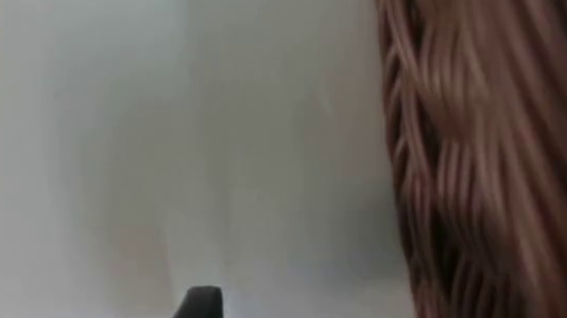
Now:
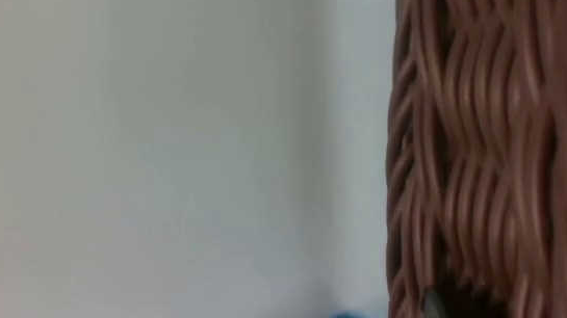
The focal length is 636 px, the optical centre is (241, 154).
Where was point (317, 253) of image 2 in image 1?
out of view
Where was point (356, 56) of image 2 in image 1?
out of view
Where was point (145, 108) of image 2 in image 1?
out of view
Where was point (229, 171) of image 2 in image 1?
out of view
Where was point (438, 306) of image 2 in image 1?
on the gripper
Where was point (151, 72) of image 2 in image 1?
out of view
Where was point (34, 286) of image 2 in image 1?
out of view
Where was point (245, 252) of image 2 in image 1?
out of view
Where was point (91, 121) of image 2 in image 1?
out of view
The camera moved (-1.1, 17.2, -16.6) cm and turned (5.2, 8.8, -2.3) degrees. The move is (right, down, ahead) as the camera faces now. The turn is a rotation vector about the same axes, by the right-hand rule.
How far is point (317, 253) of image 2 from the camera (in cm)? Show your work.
In image 1: out of view, so can't triangulate
Estimated depth: about 34.3 cm
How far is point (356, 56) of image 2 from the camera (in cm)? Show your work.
In image 1: out of view, so can't triangulate
Estimated depth: about 35.0 cm
